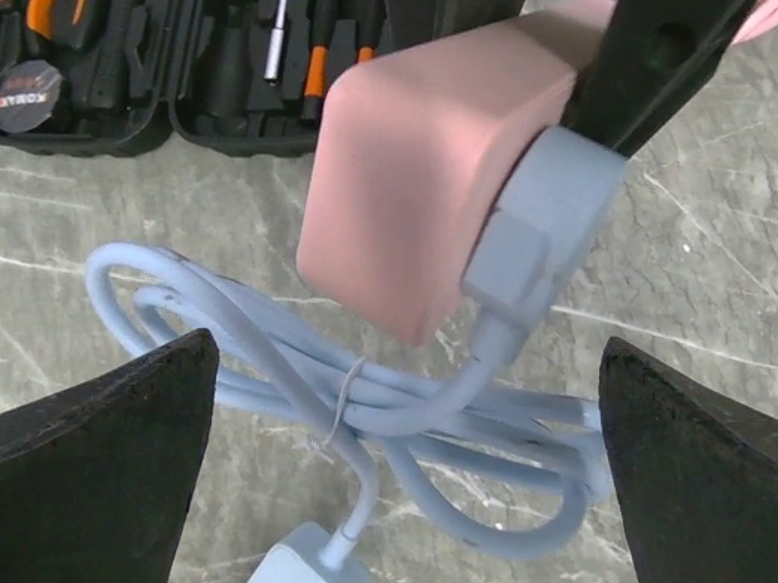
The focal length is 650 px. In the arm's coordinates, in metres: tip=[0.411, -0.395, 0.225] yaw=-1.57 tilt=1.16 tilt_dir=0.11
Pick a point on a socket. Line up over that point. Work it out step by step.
Socket: at (428, 193)
Going straight down, the gripper lands at: (407, 347)
Error right in the picture ~ 0.019 m
Error up in the picture ~ 0.014 m
Picture right, in the arm's axes = (cos(yaw), sin(yaw)) = (cos(-1.57), sin(-1.57)) = (0.001, -1.000)
Picture up, in the arm's axes = (-sin(yaw), cos(yaw)) = (1.000, 0.001)
Move = error right * picture right + error up * picture up = 0.019 * (0.001, -1.000) + 0.014 * (1.000, 0.001) = (0.014, -0.019) m
Target = tip + move = (0.411, -0.395) + (0.014, -0.019) = (0.425, -0.414) m
Distance to move = sqrt(0.014**2 + (-0.019)**2) = 0.024 m
Lined up before the move (within 0.02 m)? 0.024 >= 0.02, so no
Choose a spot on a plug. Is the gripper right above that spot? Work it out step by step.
Plug: at (541, 218)
Going straight down, the gripper lands at: (407, 347)
Error right in the picture ~ 0.035 m
Error up in the picture ~ 0.014 m
Picture right, in the arm's axes = (cos(yaw), sin(yaw)) = (cos(-1.57), sin(-1.57)) = (0.001, -1.000)
Picture up, in the arm's axes = (-sin(yaw), cos(yaw)) = (1.000, 0.001)
Move = error right * picture right + error up * picture up = 0.035 * (0.001, -1.000) + 0.014 * (1.000, 0.001) = (0.014, -0.035) m
Target = tip + move = (0.411, -0.395) + (0.014, -0.035) = (0.425, -0.430) m
Distance to move = sqrt(0.014**2 + (-0.035)**2) = 0.038 m
Lined up (within 0.02 m)? 0.038 >= 0.02, so no
